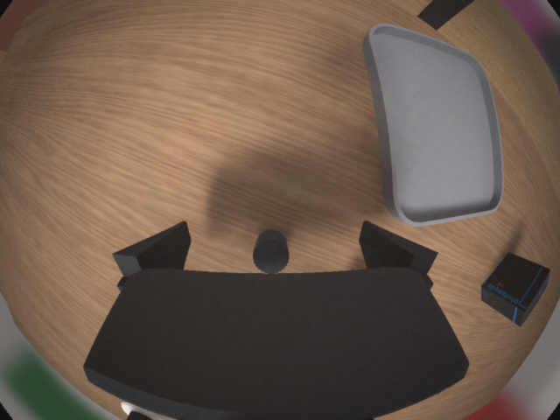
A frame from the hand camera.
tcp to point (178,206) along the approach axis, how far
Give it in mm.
about 23 millimetres
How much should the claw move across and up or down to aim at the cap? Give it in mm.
2 millimetres to the left and 9 millimetres down
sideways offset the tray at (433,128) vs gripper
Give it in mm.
120 millimetres to the right
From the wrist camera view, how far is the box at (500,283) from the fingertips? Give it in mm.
about 252 millimetres
